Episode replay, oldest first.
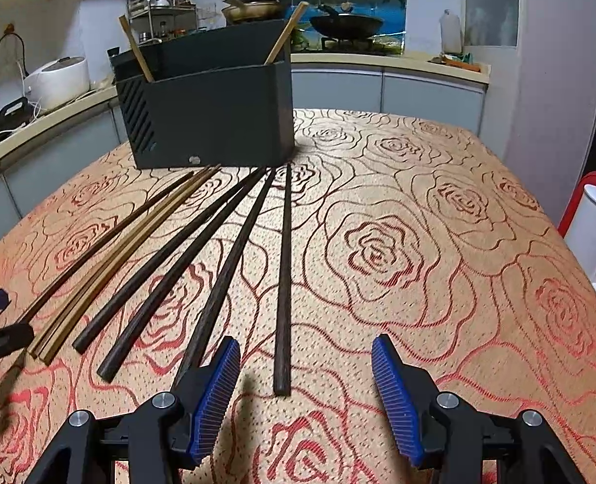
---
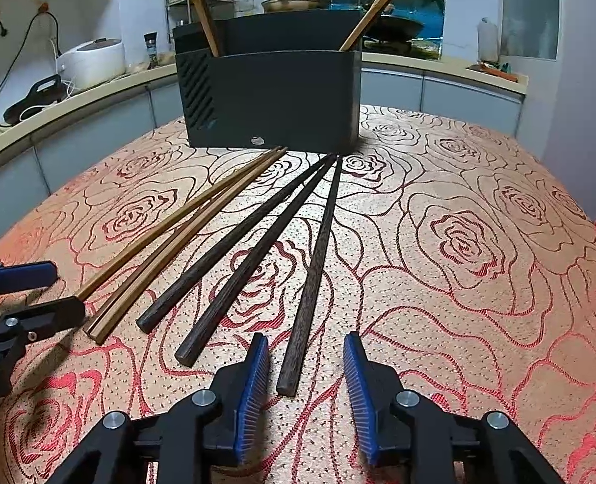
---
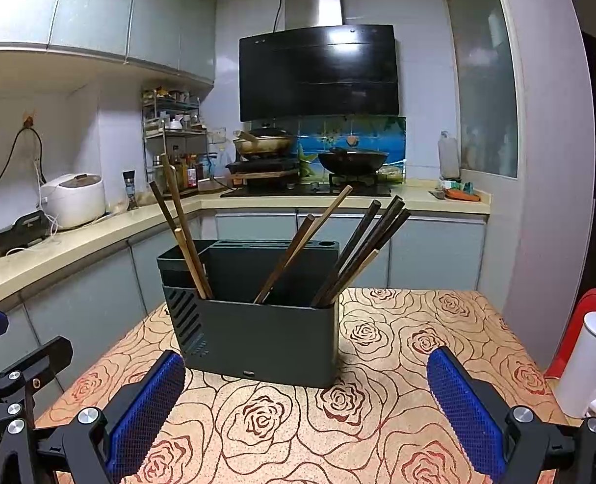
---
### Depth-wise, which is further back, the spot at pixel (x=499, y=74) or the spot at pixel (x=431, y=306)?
spot at pixel (x=499, y=74)

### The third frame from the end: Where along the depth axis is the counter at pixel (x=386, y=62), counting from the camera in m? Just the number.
0.906

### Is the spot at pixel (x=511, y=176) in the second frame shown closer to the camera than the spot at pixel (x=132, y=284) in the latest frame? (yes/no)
Yes.

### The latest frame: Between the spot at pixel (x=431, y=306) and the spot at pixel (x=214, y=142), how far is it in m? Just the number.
1.646

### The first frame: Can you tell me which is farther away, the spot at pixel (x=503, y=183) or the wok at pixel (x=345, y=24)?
wok at pixel (x=345, y=24)

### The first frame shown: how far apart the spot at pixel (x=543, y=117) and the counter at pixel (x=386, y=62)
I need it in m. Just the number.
0.563

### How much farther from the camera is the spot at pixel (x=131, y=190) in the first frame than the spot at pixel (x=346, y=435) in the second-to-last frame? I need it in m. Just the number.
0.215

